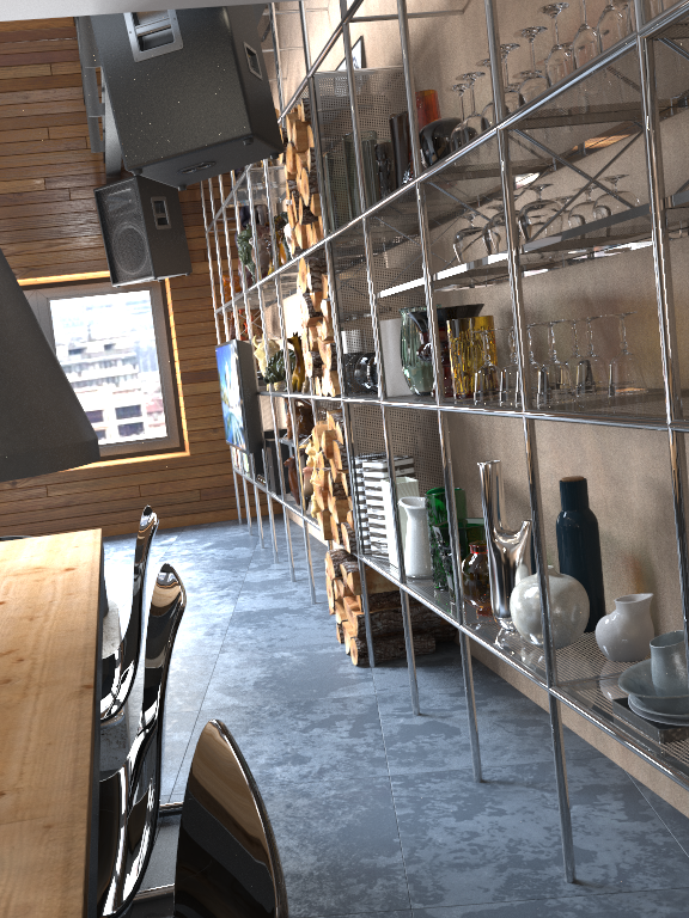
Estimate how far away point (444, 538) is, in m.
3.104
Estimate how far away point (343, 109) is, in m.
3.761
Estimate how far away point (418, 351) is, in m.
3.077
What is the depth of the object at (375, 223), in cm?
385.0
